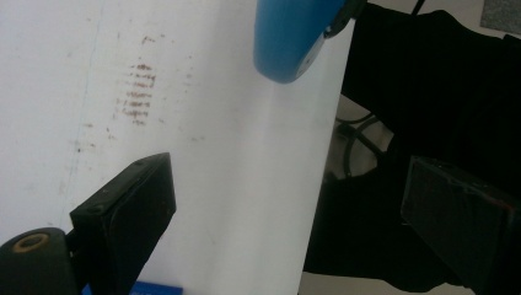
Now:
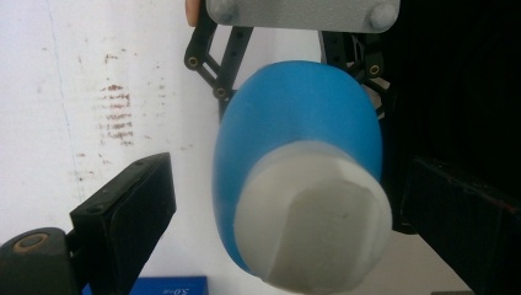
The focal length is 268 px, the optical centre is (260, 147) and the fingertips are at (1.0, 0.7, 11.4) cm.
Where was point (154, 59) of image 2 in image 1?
[188, 49]
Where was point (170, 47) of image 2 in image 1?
[205, 42]
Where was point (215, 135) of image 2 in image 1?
[229, 133]
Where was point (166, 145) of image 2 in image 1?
[178, 133]
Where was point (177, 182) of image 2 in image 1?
[178, 180]
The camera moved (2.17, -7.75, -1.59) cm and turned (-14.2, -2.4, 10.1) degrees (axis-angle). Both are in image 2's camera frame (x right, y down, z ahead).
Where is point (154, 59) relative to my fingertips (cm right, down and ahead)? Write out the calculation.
Match in image 1: (188, 49)
Lens distortion: small
With the camera's turn undone = (188, 49) rotated by (14.2, 2.4, -10.1) degrees = (167, -18)
Shift in y = -18 - 59 = -77 px
Pixels from centre = -18 - 147 = -165 px
Depth = (focal length × move down - pixels from centre × move ahead) / shift = (268 × (-7.75) - (-165) × (-1.59)) / (-77) = (-2077 - 262.35) / (-77) = -2339.35 / (-77) = 30.4 cm
Right of the camera = (x - centre x) × depth / focal length = (154 - 260) × 30.4 / 268 = -12.0 cm
Down from the camera = (y - centre y) × depth / focal length = (59 - 147) × 30.4 / 268 = -10.0 cm
Offset = (right, down, depth) - fingertips = (-12.0, -10.0, 30.4) - (1.0, 0.7, 11.4) = (-13.0, -10.7, 19.0) cm
Would closing now pinch that exact spot? no
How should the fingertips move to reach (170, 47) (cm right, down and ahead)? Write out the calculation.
Match in image 1: (205, 42)
Lens distortion: small
With the camera's turn undone = (205, 42) rotated by (14.2, 2.4, -10.1) degrees = (184, -30)
Shift in y = -30 - 47 = -77 px
Pixels from centre = -30 - 147 = -177 px
Depth = (focal length × move down - pixels from centre × move ahead) / shift = (268 × (-7.75) - (-177) × (-1.59)) / (-77) = (-2077 - 281.43) / (-77) = -2358.43 / (-77) = 30.6 cm
Right of the camera ≈ -10.4 cm
Down from the camera ≈ -11.6 cm
Offset = (right, down, depth) - fingertips = (-10.4, -11.6, 30.6) - (1.0, 0.7, 11.4) = (-11.4, -12.3, 19.2) cm
Would closing now pinch that exact spot? no
